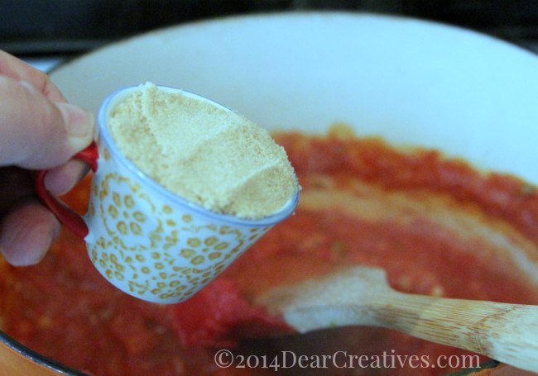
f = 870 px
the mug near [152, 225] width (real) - 7 cm.
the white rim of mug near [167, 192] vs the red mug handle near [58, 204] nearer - The white rim of mug.
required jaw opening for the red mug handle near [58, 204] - 2 cm.
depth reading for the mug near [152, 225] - 28 cm.
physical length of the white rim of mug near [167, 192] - 7 cm.
